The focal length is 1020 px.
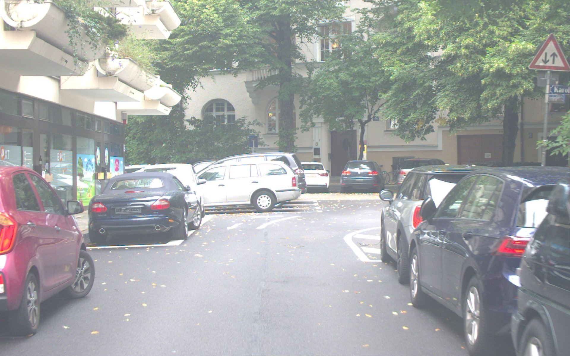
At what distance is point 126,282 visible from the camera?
12.5 metres

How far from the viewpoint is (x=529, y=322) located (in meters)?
5.72

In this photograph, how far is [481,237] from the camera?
790 cm

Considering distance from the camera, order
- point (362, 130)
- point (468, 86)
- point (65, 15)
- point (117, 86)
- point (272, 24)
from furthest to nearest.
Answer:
point (362, 130)
point (272, 24)
point (468, 86)
point (117, 86)
point (65, 15)

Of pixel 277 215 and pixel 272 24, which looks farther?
pixel 272 24

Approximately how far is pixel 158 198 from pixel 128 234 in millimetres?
861

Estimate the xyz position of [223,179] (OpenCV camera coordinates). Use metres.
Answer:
(-1.67, 0.15, 28.67)

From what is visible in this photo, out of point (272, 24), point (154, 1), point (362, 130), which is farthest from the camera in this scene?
point (362, 130)

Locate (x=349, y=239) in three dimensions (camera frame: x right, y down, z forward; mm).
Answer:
(1216, 1175, 18505)

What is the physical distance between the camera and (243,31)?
4340 cm

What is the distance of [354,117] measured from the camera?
55388mm

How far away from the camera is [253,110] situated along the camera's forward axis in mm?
58759

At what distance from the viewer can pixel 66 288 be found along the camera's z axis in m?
9.91

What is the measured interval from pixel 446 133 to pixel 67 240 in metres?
44.4

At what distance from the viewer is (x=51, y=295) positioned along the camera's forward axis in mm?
9330

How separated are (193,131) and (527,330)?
46.6m

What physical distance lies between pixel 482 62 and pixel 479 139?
44.5ft

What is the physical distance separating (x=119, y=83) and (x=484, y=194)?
17.7 metres

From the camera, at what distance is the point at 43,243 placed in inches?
357

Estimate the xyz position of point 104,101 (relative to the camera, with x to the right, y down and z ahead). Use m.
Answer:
(-5.23, -2.13, 29.70)

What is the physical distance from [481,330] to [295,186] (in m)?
21.2

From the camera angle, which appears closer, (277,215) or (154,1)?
(277,215)

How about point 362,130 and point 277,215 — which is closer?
point 277,215
